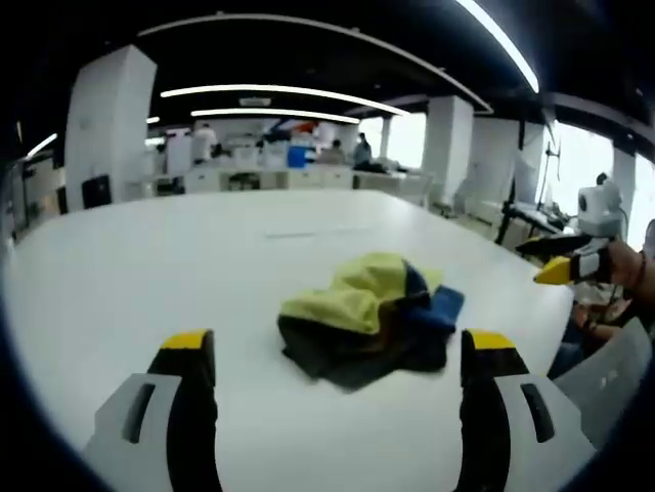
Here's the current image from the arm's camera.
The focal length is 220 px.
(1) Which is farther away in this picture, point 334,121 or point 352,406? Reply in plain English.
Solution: Point 334,121 is the more distant one.
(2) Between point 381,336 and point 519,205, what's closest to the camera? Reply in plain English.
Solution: It looks like point 381,336 is nearer.
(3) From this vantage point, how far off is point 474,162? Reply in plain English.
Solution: The camera is 395.8 centimetres from point 474,162.
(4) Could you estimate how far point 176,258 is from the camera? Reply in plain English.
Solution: It's 35.9 centimetres away.
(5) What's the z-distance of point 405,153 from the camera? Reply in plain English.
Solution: Its depth is about 517.6 centimetres.
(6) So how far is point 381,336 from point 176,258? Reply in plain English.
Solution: Best guess: 40.8 centimetres.
